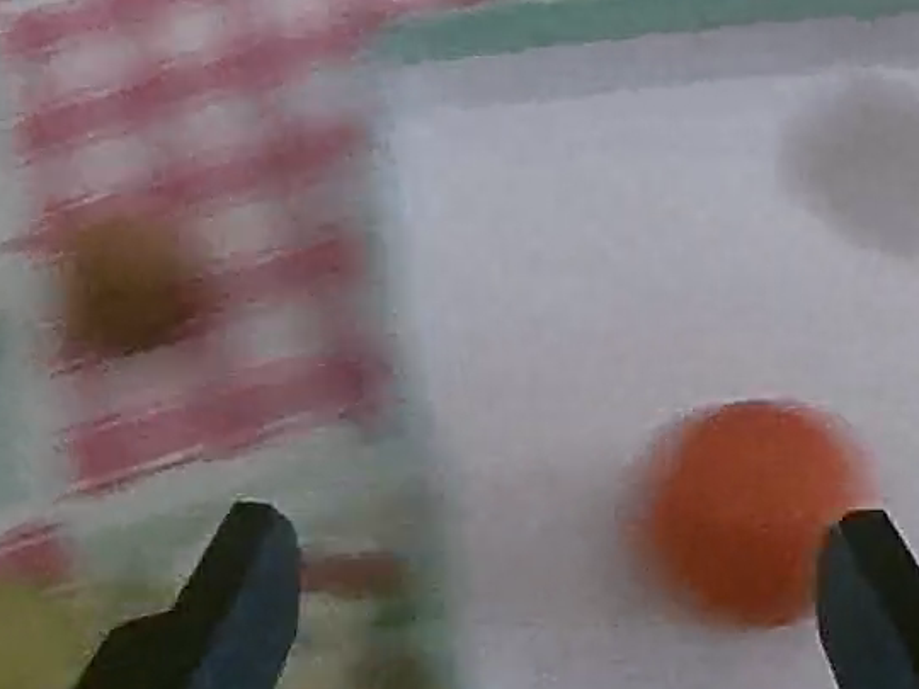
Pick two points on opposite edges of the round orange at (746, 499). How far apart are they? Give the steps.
Actual size ≈ 3.9 cm
Edge pixels: (689, 605), (798, 405)
Size in pixels = √((798 - 689)² + (605 - 405)²) = 228 px
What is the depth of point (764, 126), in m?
0.235
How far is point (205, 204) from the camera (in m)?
0.218
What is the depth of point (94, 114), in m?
0.225
